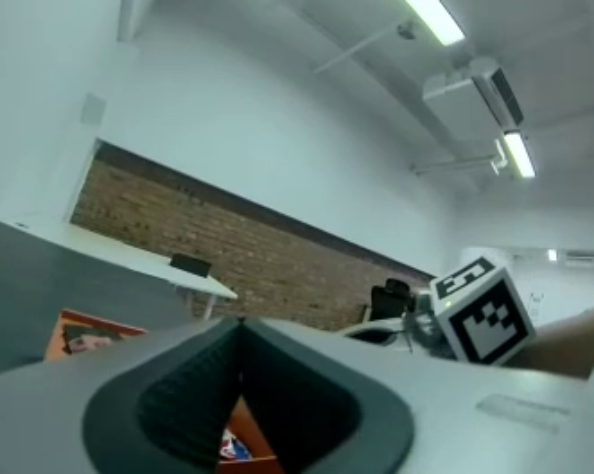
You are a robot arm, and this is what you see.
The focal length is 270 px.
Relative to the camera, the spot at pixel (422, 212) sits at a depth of 3.82 m.
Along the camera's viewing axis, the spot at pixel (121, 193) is 1.66 m out.
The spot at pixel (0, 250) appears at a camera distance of 0.47 m.
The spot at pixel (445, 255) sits 4.40 m from the camera.
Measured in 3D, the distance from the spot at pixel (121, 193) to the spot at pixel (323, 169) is 1.85 m.
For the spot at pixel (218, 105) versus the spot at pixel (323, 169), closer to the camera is the spot at pixel (218, 105).
